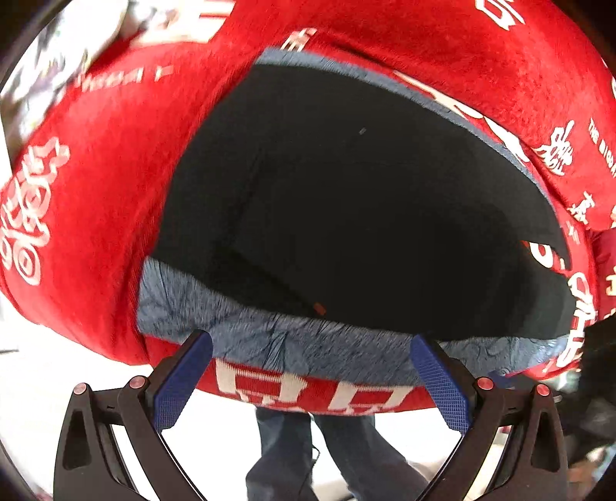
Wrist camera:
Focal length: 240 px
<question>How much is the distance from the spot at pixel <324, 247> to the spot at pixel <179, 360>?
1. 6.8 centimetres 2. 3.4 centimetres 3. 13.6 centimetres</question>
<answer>3. 13.6 centimetres</answer>
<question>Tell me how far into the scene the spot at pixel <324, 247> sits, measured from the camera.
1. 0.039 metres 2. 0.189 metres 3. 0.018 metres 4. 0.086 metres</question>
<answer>2. 0.189 metres</answer>
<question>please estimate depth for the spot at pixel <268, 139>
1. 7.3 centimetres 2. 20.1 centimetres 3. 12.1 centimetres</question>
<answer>2. 20.1 centimetres</answer>
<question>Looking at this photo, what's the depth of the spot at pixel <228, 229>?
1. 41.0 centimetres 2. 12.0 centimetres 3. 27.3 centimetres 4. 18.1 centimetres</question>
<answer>4. 18.1 centimetres</answer>
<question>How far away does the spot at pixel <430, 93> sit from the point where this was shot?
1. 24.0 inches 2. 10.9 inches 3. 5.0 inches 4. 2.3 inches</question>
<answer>2. 10.9 inches</answer>
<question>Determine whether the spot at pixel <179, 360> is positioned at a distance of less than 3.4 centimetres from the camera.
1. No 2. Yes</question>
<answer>1. No</answer>
